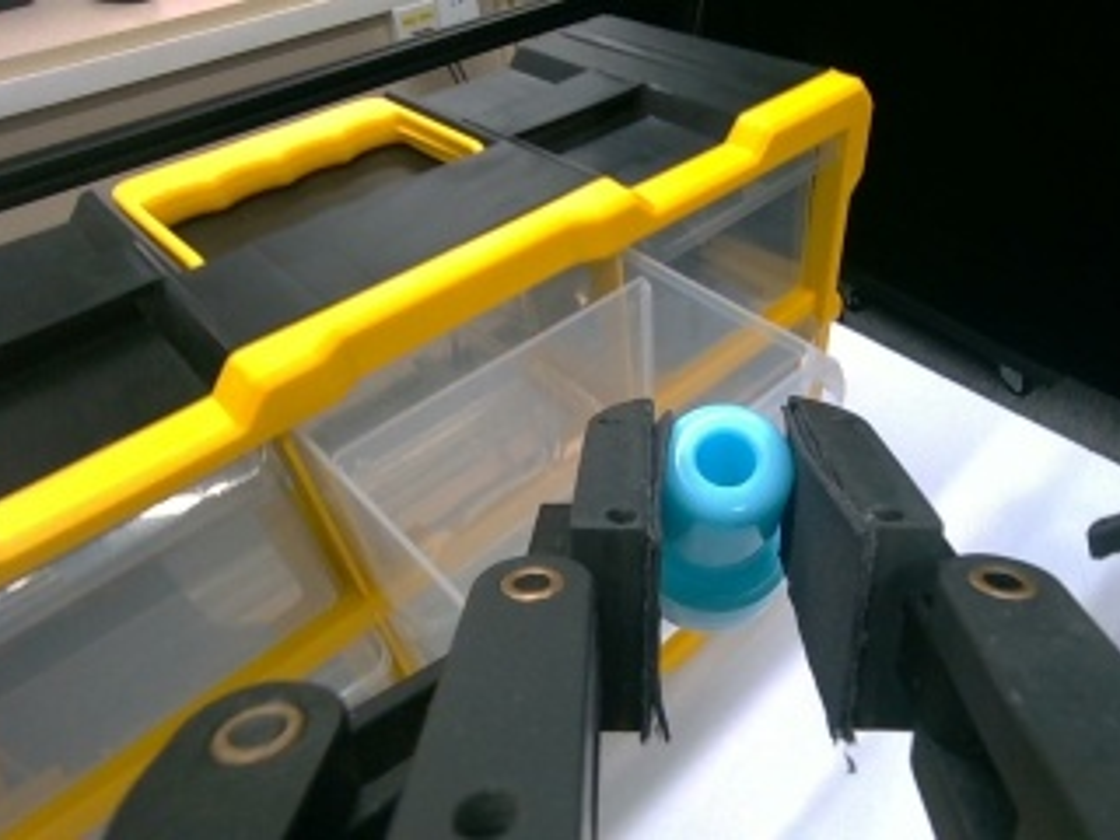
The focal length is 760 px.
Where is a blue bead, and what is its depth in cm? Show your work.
Pixel: (729, 470)
Edges: (728, 407), (728, 624)
Size in the image = 624 - 407 = 217 px
True size ≈ 2.9 cm
Distance = focal length · true size / size in the image = 760 · 2.9 / 217 = 10.2 cm
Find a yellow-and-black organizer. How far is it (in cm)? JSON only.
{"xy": [169, 358], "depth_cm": 19.8}
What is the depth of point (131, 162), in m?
0.837
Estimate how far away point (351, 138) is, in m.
0.296
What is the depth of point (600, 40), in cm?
34.9
